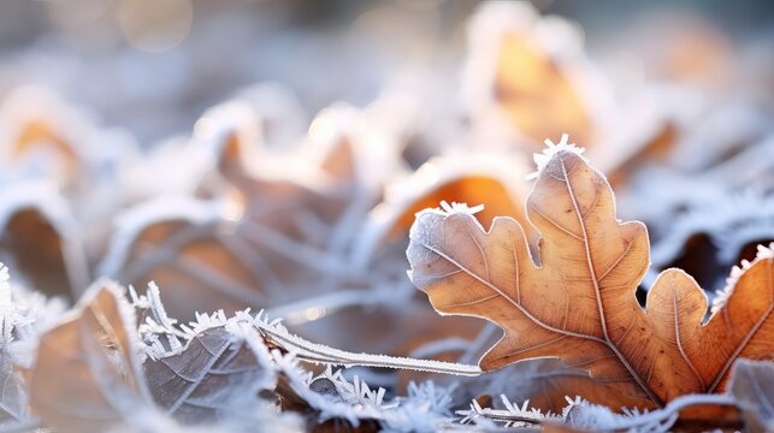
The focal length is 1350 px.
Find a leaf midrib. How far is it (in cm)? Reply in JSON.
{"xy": [598, 291], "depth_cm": 23.8}
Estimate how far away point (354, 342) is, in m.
0.30
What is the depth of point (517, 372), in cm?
25.6
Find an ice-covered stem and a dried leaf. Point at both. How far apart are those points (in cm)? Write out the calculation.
Ice-covered stem: at (276, 340), depth ≈ 23.7 cm
Dried leaf: at (208, 377), depth ≈ 22.4 cm
Difference across the image ≈ 1.1 cm
Depth difference = 23.7 - 22.4 = 1.3 cm
Distance = sqrt(difference across the image^2 + depth difference^2) = sqrt(1.1^2 + 1.3^2) = 1.7 cm
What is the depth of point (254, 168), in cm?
34.3
